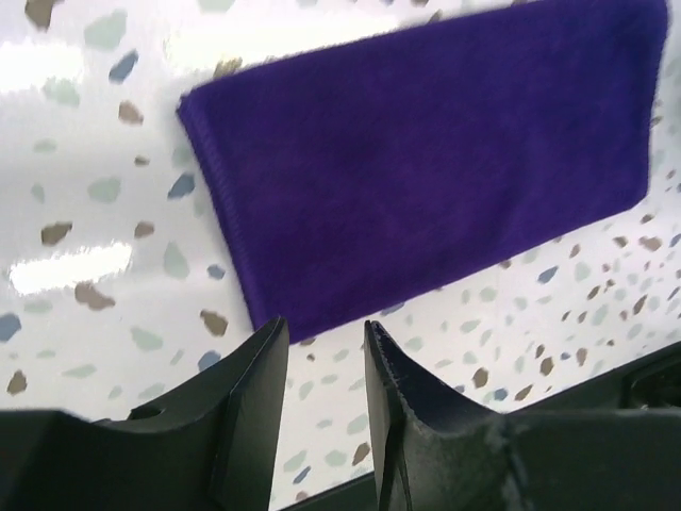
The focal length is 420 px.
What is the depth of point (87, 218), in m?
0.198
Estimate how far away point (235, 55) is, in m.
0.200
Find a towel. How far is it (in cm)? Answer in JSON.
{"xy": [381, 167], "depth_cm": 23.8}
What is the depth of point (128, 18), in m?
0.180
